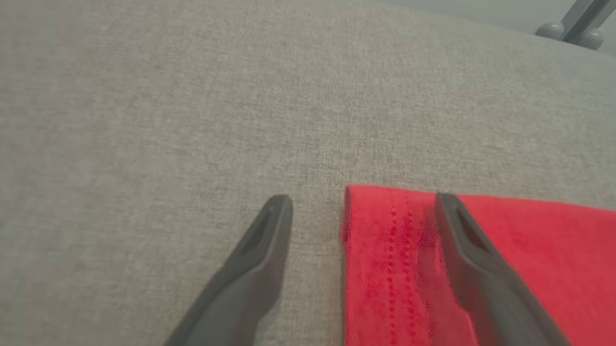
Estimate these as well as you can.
How far does point (326, 43) lie from the point of view of this shot?
=> 7.4 inches
How far does point (326, 203) lie from the point of view of this shot?
=> 5.1 inches
How far does point (223, 299) lie from the point of view of this shot?
=> 3.0 inches
How far does point (438, 211) lie from the point of view of this shot?
=> 3.9 inches
How far does point (576, 295) lie from the point of view of this shot?
=> 4.1 inches
How far does point (327, 12) lie from the point of view of this shot?
=> 8.1 inches
i need the depth for point (329, 6)
=> 8.3 inches
